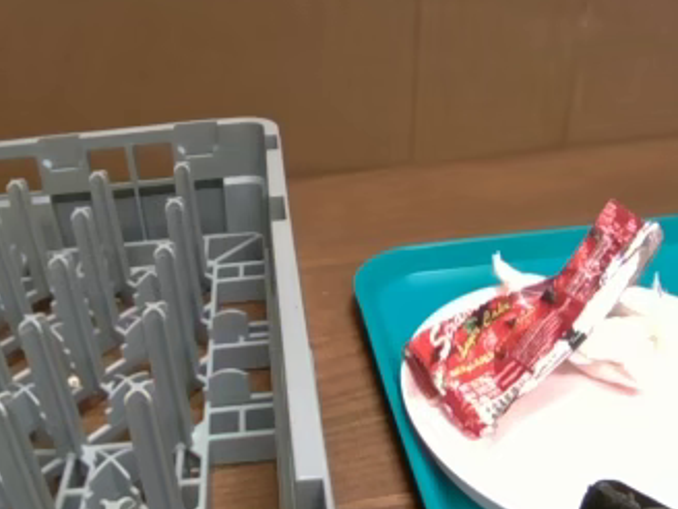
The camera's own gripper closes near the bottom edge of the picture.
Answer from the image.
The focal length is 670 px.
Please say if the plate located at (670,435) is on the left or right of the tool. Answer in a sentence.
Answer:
For alignment with the plate located at (670,435), the direction of travel is right.
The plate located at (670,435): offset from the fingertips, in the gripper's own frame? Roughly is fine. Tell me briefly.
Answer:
Go 19 centimeters right, 13 centimeters down and 17 centimeters forward.
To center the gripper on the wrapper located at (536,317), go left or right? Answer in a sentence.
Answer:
Compared with the jaws, the wrapper located at (536,317) is off to the right.
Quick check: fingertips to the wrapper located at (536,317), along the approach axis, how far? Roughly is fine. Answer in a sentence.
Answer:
Depth-wise, along the approach, the wrapper located at (536,317) lies in front of the fingers by 21 centimeters.
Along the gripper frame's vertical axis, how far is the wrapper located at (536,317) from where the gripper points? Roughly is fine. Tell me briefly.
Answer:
Move the gripper 9 centimeters down.
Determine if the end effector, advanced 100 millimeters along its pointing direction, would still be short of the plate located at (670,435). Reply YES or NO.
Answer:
YES.
